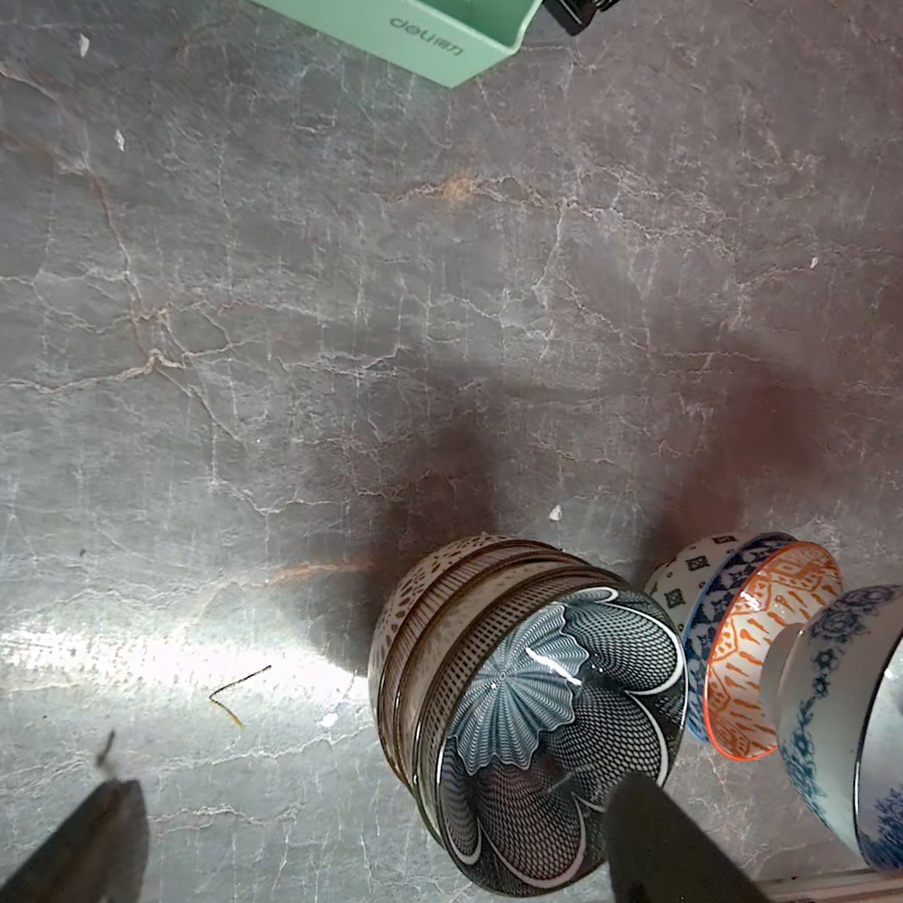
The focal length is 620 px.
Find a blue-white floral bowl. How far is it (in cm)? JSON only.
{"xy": [891, 646], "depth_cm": 23.9}
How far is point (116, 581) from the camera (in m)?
0.249
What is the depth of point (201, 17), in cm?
22.6
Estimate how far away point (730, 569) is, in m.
0.320
